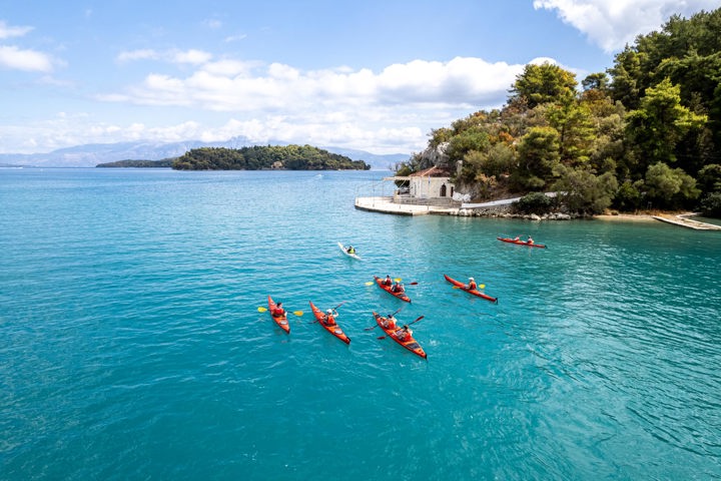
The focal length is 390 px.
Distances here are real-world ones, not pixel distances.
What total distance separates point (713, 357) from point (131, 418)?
86.4ft

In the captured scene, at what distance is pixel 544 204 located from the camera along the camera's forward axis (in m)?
58.8

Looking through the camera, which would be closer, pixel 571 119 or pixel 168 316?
pixel 168 316

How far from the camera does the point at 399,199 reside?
243 feet

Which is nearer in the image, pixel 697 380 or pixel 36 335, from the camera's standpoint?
pixel 697 380

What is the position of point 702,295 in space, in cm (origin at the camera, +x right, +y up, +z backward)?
(2399, -383, -2748)

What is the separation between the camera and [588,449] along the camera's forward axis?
1342cm

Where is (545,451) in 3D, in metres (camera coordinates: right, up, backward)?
(6.29, -7.17, -13.33)

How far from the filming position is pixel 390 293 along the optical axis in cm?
2756

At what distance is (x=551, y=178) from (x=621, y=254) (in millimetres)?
26793

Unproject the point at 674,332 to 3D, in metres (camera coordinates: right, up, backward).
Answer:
(17.57, -5.13, -21.92)

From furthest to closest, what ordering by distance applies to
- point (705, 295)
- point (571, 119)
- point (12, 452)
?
point (571, 119) > point (705, 295) > point (12, 452)

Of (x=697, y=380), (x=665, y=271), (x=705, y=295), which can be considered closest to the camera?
(x=697, y=380)

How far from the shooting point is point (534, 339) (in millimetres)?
21094

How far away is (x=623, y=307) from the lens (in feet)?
83.7

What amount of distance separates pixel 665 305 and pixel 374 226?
33.3 metres

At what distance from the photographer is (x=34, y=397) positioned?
15742 mm

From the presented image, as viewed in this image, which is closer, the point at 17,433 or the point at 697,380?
the point at 17,433

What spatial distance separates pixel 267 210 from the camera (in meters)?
69.4

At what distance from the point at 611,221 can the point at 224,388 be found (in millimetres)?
56789

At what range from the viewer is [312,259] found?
120 ft

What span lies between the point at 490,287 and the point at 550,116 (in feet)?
151

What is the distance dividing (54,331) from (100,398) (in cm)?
837
